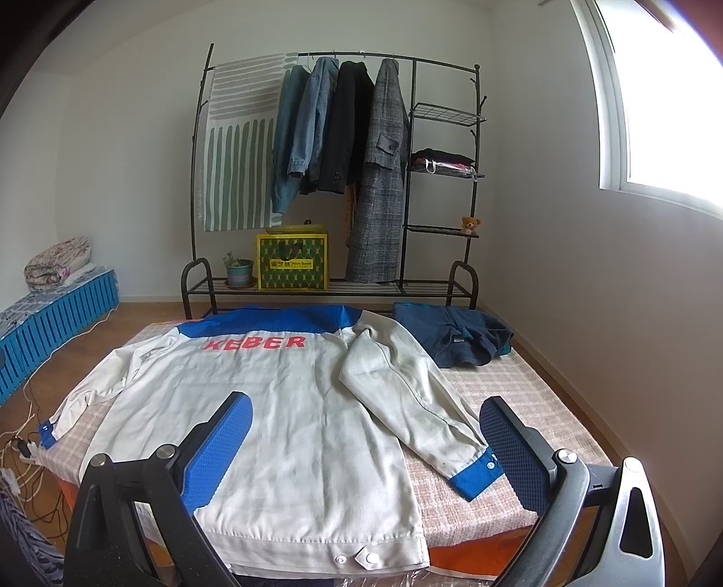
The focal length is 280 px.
Of the point at (278, 263) and the point at (203, 239), the one in front from the camera's view is the point at (278, 263).
Of the blue cuff at pixel (475, 473) and the bed at pixel (519, 393), the one in front from the camera's view is the blue cuff.
Of the point at (208, 381) and the point at (534, 282), the one in front from the camera's view is the point at (208, 381).
Of the point at (517, 180) and the point at (559, 123), the one in front from the camera's view is the point at (559, 123).
The point at (408, 335) appears at a camera distance of 64.8 cm.
The bed at pixel (519, 393) lies at a distance from the point at (278, 263) of about 111.1 cm.
